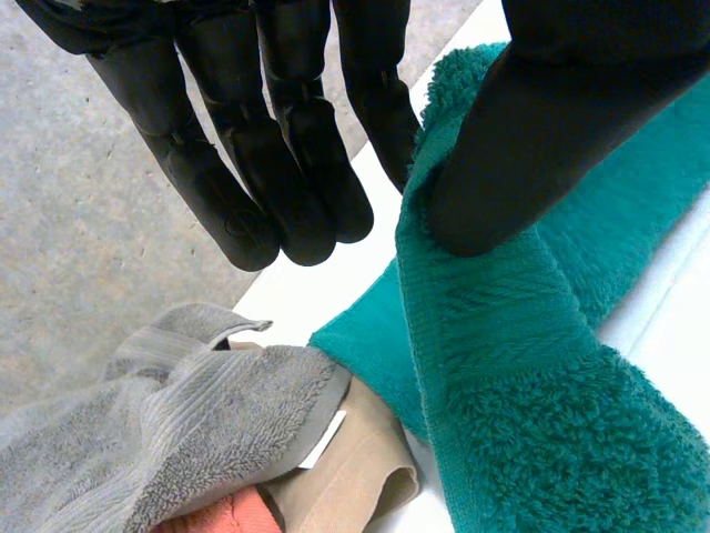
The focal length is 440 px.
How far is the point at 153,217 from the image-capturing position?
59.6cm

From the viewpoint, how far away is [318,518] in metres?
0.233

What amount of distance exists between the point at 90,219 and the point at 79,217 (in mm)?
12

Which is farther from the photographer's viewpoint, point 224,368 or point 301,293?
point 301,293

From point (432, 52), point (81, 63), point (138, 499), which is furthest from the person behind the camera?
point (432, 52)

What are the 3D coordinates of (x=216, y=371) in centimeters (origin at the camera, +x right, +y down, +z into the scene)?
(-9.0, 6.6, 28.2)

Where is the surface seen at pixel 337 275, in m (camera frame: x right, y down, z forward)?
(-0.022, 0.007, 0.533)

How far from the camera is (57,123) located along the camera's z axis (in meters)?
0.516

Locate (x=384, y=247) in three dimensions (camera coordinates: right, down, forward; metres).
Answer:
(0.033, -0.027, 0.508)

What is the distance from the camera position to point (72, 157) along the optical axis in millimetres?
530

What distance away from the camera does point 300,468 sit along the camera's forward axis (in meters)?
0.266

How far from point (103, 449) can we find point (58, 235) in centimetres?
36.7

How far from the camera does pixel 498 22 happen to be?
0.666 metres

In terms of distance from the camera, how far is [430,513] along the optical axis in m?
0.223

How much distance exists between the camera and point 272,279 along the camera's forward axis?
25.72 inches

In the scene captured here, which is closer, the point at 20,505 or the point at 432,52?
the point at 20,505

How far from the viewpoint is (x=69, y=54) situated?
0.513 m

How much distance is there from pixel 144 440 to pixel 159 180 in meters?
0.437

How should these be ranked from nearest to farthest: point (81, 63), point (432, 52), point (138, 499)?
point (138, 499) < point (81, 63) < point (432, 52)

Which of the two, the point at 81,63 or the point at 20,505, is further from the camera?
the point at 81,63

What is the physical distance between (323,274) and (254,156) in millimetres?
440

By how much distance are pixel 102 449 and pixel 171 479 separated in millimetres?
86
